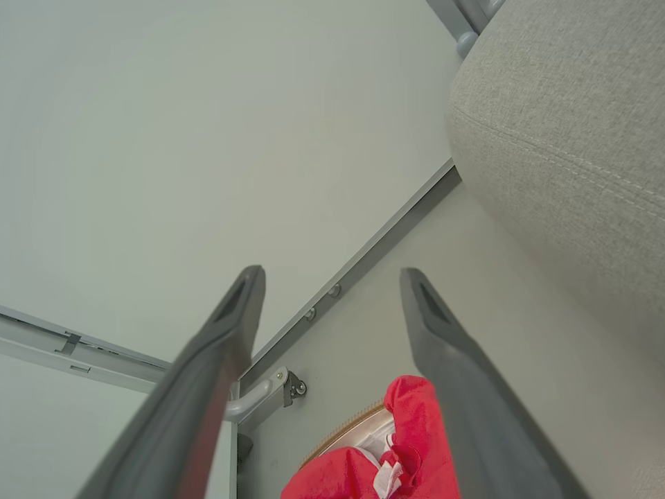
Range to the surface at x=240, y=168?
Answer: roughly 0.614 m
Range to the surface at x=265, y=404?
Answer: roughly 0.906 m
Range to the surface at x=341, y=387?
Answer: roughly 0.729 m
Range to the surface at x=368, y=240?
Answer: roughly 0.762 m
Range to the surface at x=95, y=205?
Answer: roughly 0.595 m
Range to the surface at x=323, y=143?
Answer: roughly 0.620 m
